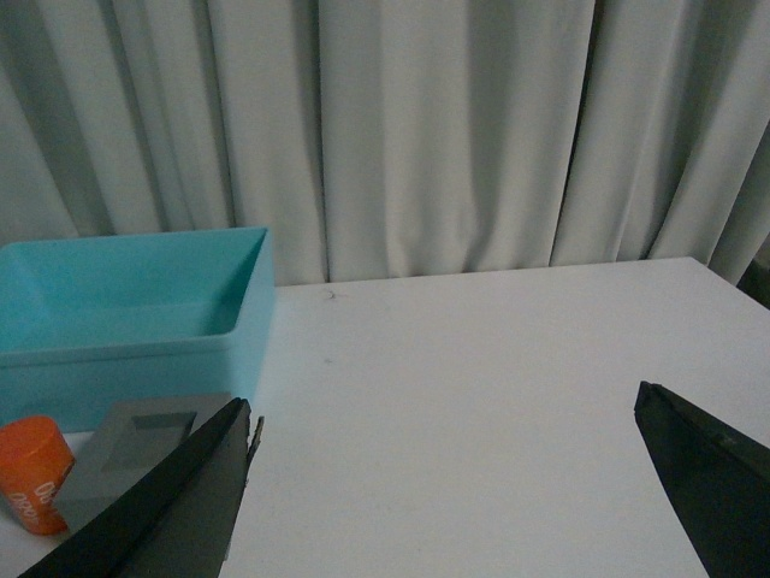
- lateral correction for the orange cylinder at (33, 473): Left.
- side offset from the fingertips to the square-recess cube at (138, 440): Left by 8 in.
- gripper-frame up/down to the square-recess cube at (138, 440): Down by 8 in.
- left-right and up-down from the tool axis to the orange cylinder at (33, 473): Left by 10 in / down by 8 in.
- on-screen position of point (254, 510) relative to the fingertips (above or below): Below.
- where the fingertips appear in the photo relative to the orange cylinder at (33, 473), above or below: Above.
